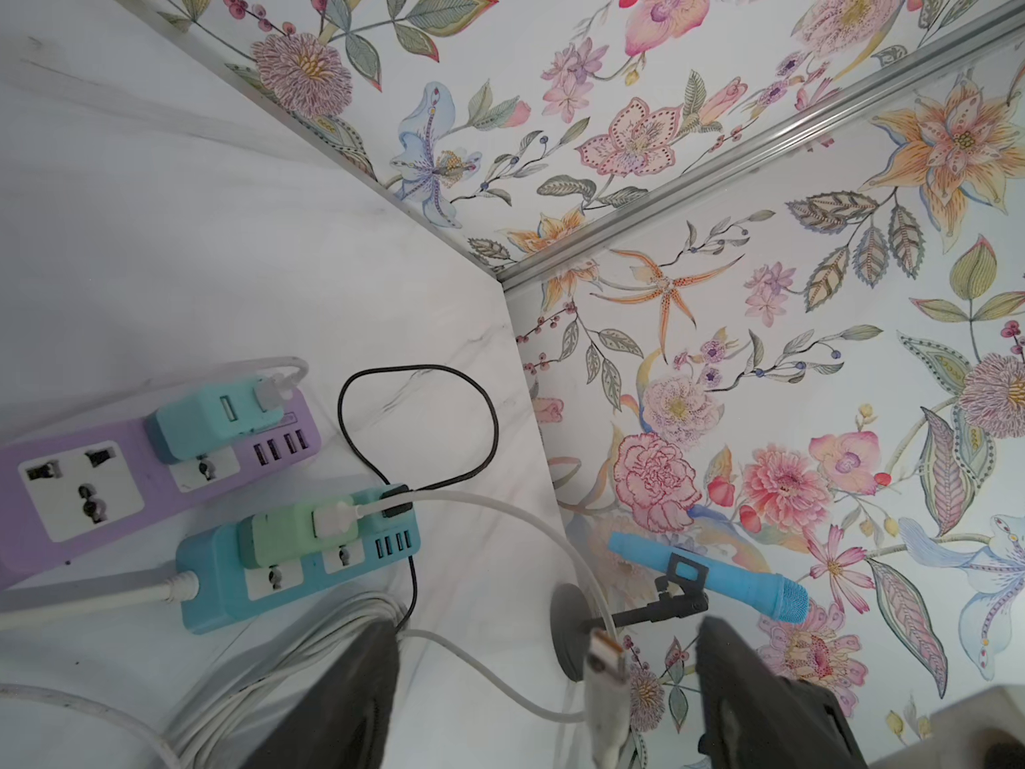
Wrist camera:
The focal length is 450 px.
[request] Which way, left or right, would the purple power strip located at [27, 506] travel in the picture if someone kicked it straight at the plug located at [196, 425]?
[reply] right
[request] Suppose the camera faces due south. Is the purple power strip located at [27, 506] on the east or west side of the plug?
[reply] east
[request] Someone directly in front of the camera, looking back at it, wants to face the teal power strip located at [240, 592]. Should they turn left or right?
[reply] right
